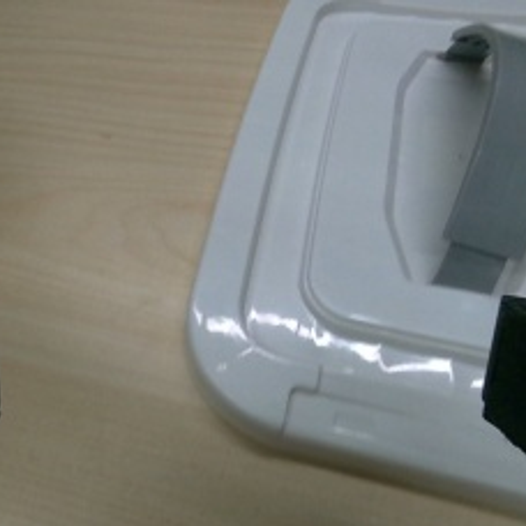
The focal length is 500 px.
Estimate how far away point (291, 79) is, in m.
0.221
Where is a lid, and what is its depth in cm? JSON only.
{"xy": [342, 344], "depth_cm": 15.8}
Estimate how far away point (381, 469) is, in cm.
14.0
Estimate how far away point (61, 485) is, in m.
0.150
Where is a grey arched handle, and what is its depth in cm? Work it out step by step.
Pixel: (490, 224)
Opposite edges: (499, 276), (509, 36)
Apparent size = √((509 − 499)² + (276 − 36)²) = 240 px
Actual size ≈ 7.6 cm
Depth = focal length × actual size ÷ apparent size = 500 × 7.6 ÷ 240 = 15.8 cm
